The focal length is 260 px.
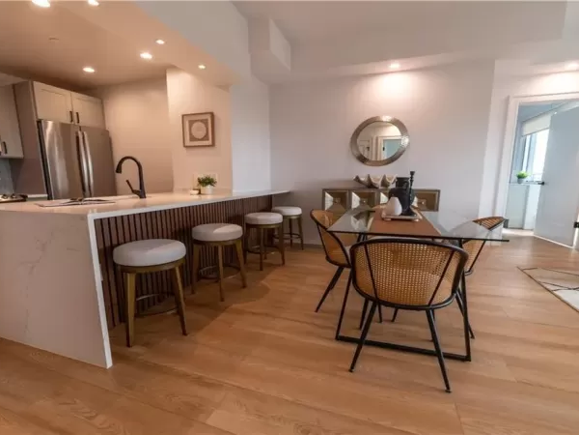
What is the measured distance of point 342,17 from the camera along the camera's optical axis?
2.79m

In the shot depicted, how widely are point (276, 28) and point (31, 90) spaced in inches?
123

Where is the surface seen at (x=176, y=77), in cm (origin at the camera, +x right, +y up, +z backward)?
(-142, 176, -335)

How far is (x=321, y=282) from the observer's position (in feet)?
8.72

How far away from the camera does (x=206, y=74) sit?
286 centimetres

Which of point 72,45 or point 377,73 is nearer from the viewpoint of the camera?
point 72,45

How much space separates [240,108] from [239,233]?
1.90 metres

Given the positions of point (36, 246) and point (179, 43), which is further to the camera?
point (179, 43)

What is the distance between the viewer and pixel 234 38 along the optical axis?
273cm

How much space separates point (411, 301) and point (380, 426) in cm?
57

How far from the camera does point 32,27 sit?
2464 mm

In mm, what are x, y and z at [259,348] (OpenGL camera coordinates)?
(-187, -832, -1665)

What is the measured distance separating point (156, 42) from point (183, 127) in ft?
4.28

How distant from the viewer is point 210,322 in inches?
77.9

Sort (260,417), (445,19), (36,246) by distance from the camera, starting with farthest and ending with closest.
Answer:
(445,19)
(36,246)
(260,417)

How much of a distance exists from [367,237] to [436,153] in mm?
2504

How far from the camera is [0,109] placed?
11.0 ft

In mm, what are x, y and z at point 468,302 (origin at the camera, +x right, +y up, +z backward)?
(1562, -733, -2185)

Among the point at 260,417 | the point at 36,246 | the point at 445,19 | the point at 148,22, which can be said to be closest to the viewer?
the point at 260,417

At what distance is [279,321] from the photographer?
6.45ft

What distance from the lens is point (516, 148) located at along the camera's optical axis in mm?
5670

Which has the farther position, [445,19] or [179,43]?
[445,19]

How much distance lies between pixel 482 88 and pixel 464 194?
4.43 feet
